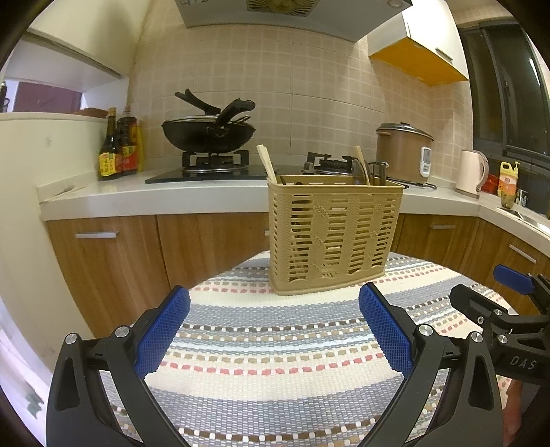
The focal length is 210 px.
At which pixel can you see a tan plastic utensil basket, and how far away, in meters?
[331, 234], 0.252 meters

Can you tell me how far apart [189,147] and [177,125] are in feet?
0.277

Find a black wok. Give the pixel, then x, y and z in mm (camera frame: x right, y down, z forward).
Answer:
[208, 132], at (-178, -256, 507)

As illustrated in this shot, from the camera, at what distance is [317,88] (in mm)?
853

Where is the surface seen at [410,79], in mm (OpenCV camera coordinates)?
(843, -920, 866)

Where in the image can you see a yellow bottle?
(508, 182)

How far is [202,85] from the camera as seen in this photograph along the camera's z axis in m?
0.769

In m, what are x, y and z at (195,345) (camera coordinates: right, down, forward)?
(-0.084, 0.123, 0.188)

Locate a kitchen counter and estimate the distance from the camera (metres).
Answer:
(171, 196), 0.366 metres

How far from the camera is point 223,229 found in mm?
416

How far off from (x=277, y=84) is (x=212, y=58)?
0.343 m

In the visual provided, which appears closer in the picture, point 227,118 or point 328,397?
point 328,397

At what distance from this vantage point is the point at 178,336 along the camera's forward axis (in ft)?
0.640

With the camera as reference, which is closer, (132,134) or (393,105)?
(132,134)

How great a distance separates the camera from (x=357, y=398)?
0.427 feet

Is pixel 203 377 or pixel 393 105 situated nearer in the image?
pixel 203 377

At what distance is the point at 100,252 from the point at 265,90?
2.984 ft

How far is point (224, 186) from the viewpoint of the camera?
1.231 ft

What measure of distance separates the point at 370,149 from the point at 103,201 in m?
1.157

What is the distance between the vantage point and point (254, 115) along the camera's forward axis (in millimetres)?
866

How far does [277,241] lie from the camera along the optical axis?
0.251m

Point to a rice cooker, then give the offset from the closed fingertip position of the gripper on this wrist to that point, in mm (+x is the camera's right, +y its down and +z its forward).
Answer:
[404, 154], offset (517, -326, 563)

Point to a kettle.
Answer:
(471, 171)
